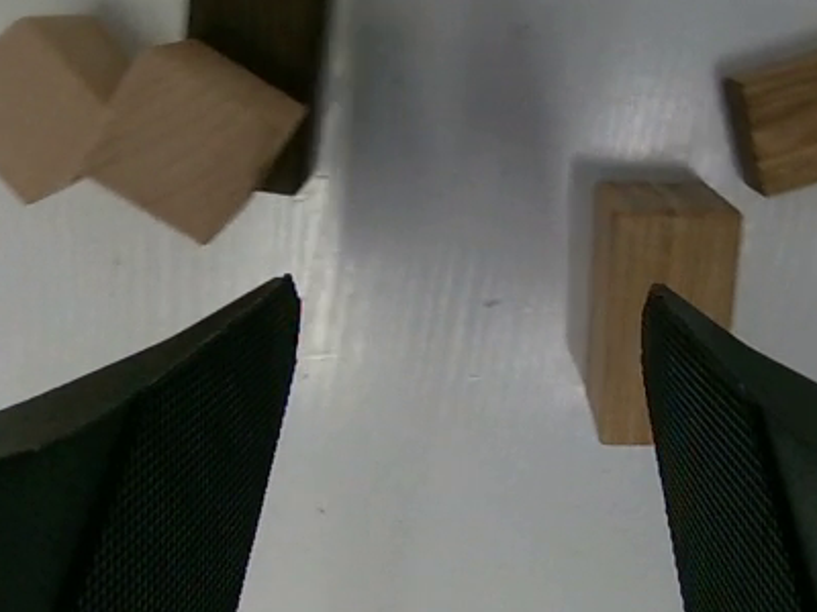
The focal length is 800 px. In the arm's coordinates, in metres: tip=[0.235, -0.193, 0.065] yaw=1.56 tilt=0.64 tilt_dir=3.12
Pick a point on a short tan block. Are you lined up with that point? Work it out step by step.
Short tan block: at (25, 107)
Spot straight below the gripper: (475, 218)
Offset right in the image ≈ -0.094 m
Offset up in the image ≈ 0.033 m
Image right, in the arm's axes = (cos(yaw), sin(yaw)) = (cos(1.56), sin(1.56)) = (0.011, 1.000)
Image up, in the arm's axes = (-sin(yaw), cos(yaw)) = (-1.000, 0.011)
Move = offset right × image right + offset up × image up = -0.094 × (0.011, 1.000) + 0.033 × (-1.000, 0.011) = (-0.034, -0.094) m
Goal = tip + move = (0.235, -0.193) + (-0.034, -0.094) = (0.201, -0.287) m
Distance to move = √((-0.034)² + (-0.094)²) = 0.100 m
Lined up (within 0.02 m)? 0.100 ≥ 0.02, so no
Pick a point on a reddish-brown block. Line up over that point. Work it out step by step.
Reddish-brown block: at (199, 129)
Spot straight below the gripper: (475, 218)
Offset right in the image ≈ -0.052 m
Offset up in the image ≈ 0.030 m
Image right, in the arm's axes = (cos(yaw), sin(yaw)) = (cos(1.56), sin(1.56)) = (0.011, 1.000)
Image up, in the arm's axes = (-sin(yaw), cos(yaw)) = (-1.000, 0.011)
Move = offset right × image right + offset up × image up = -0.052 × (0.011, 1.000) + 0.030 × (-1.000, 0.011) = (-0.031, -0.052) m
Goal = tip + move = (0.235, -0.193) + (-0.031, -0.052) = (0.204, -0.245) m
Distance to move = √((-0.031)² + (-0.052)²) = 0.061 m
Lined up before moving (within 0.02 m)? 0.061 ≥ 0.02, so no
